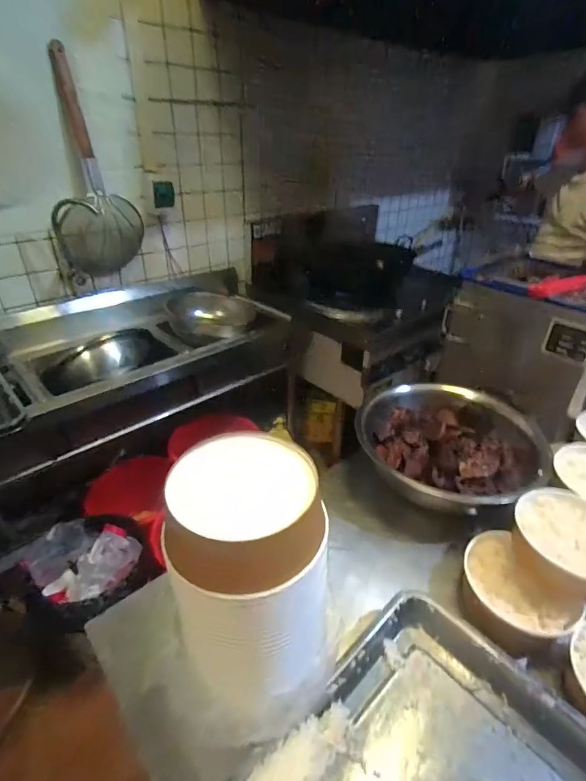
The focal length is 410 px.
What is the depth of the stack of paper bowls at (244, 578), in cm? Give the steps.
Opposite edges: (219, 435), (281, 712)
True span ≈ 29.7 cm
Apparent span = sqrt((281 - 219)^2 + (712 - 435)^2) = 284 px
Depth = focal length * true span / apparent span = 410 * 29.7 / 284 = 42.9 cm
